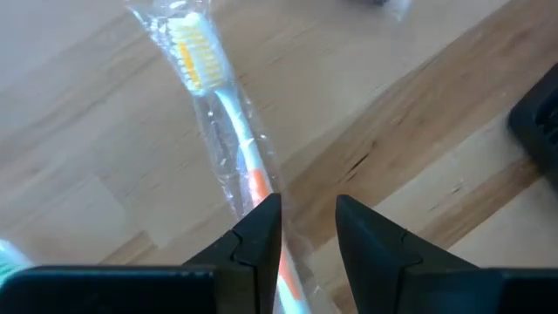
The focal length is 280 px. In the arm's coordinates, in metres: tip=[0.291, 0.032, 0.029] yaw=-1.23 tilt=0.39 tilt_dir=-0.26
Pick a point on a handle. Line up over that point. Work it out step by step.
Handle: at (255, 185)
Spot straight below the gripper: (292, 200)
Error right in the image ≈ -0.017 m
Error up in the image ≈ 0.008 m
Image right, in the arm's axes = (cos(yaw), sin(yaw)) = (cos(-1.23), sin(-1.23)) = (0.334, -0.942)
Image up, in the arm's axes = (-sin(yaw), cos(yaw)) = (0.942, 0.334)
Move = error right × image right + error up × image up = -0.017 × (0.334, -0.942) + 0.008 × (0.942, 0.334) = (0.002, 0.019) m
Target = tip + move = (0.291, 0.032) + (0.002, 0.019) = (0.293, 0.051) m
Length of the move = √(0.002² + 0.019²) = 0.019 m
Lined up before the move (within 0.02 m)? 0.019 < 0.02, so yes
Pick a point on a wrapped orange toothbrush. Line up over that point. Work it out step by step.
Wrapped orange toothbrush: at (222, 113)
Spot straight below the gripper: (292, 200)
Error right in the image ≈ -0.031 m
Error up in the image ≈ 0.039 m
Image right, in the arm's axes = (cos(yaw), sin(yaw)) = (cos(-1.23), sin(-1.23)) = (0.334, -0.942)
Image up, in the arm's axes = (-sin(yaw), cos(yaw)) = (0.942, 0.334)
Move = error right × image right + error up × image up = -0.031 × (0.334, -0.942) + 0.039 × (0.942, 0.334) = (0.026, 0.042) m
Target = tip + move = (0.291, 0.032) + (0.026, 0.042) = (0.317, 0.074) m
Length of the move = √(0.026² + 0.042²) = 0.049 m
Lined up before the move (within 0.02 m)? 0.049 ≥ 0.02, so no
